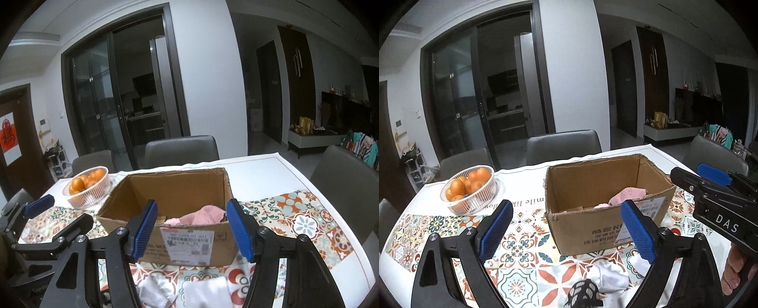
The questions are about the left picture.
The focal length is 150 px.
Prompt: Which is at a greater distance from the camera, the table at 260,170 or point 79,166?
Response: point 79,166

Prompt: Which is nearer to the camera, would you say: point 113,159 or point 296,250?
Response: point 296,250

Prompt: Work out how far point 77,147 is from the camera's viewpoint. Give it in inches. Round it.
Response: ~59 inches

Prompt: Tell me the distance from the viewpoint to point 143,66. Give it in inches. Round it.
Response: ~108 inches

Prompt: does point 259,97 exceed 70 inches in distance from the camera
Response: yes

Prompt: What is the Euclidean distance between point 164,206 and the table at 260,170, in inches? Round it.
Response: ~15 inches

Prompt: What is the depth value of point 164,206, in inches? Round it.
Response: ~14 inches

